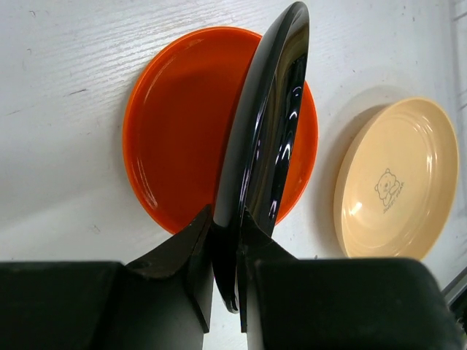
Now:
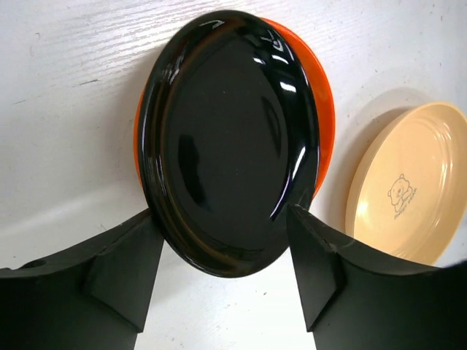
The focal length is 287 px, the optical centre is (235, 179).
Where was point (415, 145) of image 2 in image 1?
[398, 140]
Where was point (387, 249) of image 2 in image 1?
[377, 243]
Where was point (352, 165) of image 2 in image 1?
[336, 162]
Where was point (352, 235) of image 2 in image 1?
[339, 228]
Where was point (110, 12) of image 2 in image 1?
[95, 27]
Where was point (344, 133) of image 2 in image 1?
[326, 131]
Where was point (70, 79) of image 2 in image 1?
[60, 89]
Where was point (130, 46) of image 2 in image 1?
[116, 57]
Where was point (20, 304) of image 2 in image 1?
on the gripper
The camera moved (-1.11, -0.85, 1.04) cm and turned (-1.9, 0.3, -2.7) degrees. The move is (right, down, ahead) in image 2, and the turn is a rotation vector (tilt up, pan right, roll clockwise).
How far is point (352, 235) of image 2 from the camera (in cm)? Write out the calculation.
Match in image 1: (339, 228)
Lens distortion: small
With the camera's turn undone = (339, 228) rotated by (1.9, -0.3, 2.7) degrees = (335, 223)
Disparity in x = 335 - 352 = -17 px
Pixels from centre = 335 - 235 = 100 px
Depth = (focal length · move right - pixels from centre · move ahead) / disparity = (287 · (-1.11) - 100 · 1.04) / (-17) = (-318.57 - 104) / (-17) = -422.57 / (-17) = 24.9 cm
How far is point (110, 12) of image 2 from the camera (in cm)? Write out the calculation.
Match in image 1: (95, 27)
Lens distortion: small
With the camera's turn undone = (95, 27) rotated by (1.9, -0.3, 2.7) degrees = (98, 8)
Disparity in x = 98 - 110 = -12 px
Pixels from centre = 98 - 235 = -137 px
Depth = (focal length · move right - pixels from centre · move ahead) / disparity = (287 · (-1.11) - (-137) · 1.04) / (-12) = (-318.57 - (-142.48)) / (-12) = -176.09 / (-12) = 14.7 cm
